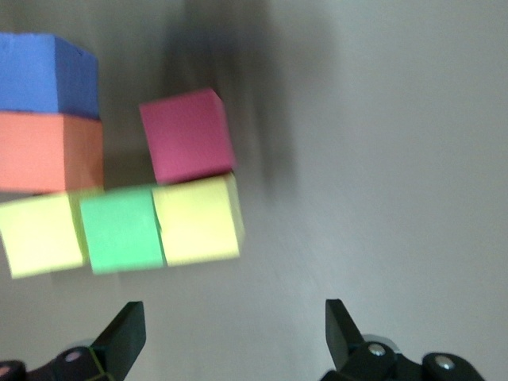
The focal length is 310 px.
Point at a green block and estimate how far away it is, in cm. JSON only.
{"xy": [121, 224], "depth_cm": 23.9}
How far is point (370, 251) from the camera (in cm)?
29.7
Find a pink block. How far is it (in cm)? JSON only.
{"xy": [186, 126], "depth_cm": 23.1}
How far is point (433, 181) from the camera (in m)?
0.286
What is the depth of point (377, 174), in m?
0.288
